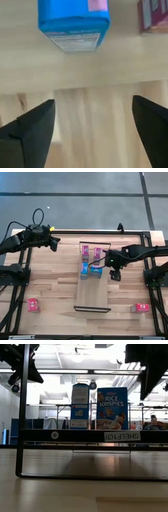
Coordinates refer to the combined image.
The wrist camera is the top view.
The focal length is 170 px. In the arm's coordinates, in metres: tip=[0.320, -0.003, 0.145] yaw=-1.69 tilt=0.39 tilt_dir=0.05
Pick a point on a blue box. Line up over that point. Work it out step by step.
Blue box: pixel (72, 10)
Where the gripper would land: (92, 89)
Error right in the picture ≈ -0.013 m
Error up in the picture ≈ 0.055 m
Picture right, in the arm's axes = (cos(yaw), sin(yaw)) = (cos(-1.69), sin(-1.69)) = (-0.119, -0.993)
Picture up, in the arm's axes = (-sin(yaw), cos(yaw)) = (0.993, -0.119)
Move = error right · picture right + error up · picture up = -0.013 · (-0.119, -0.993) + 0.055 · (0.993, -0.119) = (0.056, 0.006) m
Target = tip + move = (0.320, -0.003) + (0.056, 0.006) = (0.376, 0.003) m
Distance to move = √(0.056² + 0.006²) = 0.056 m
Lined up before moving (within 0.02 m)? 0.056 ≥ 0.02, so no
